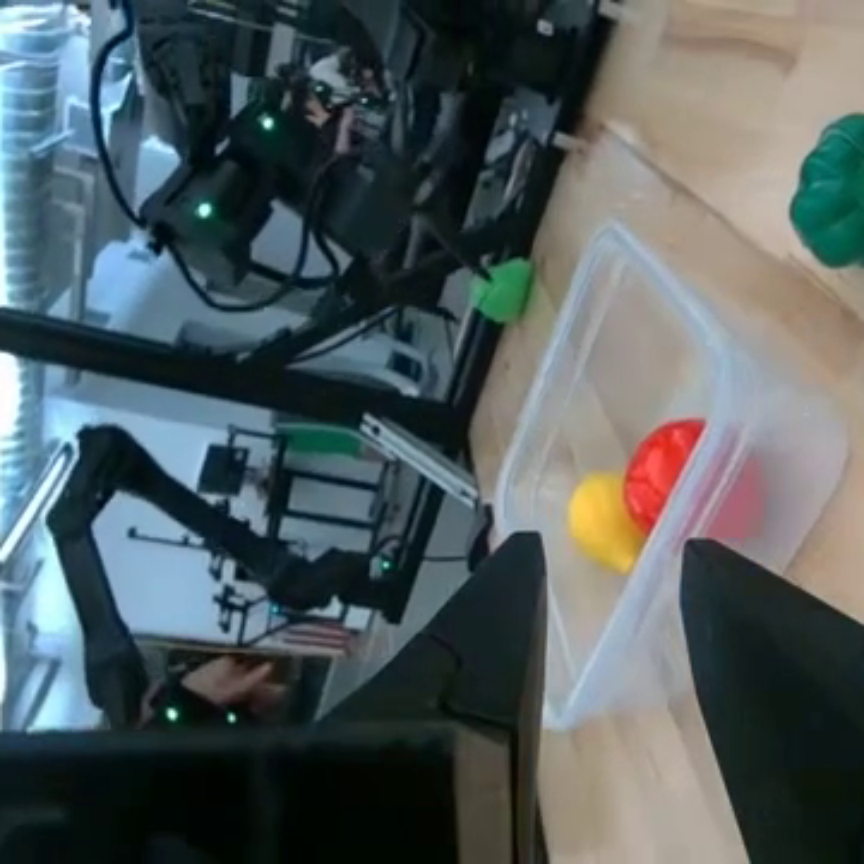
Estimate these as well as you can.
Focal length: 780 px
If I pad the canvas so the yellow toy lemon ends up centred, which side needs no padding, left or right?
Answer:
Left
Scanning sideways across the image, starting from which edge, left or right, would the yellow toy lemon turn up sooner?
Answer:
Right
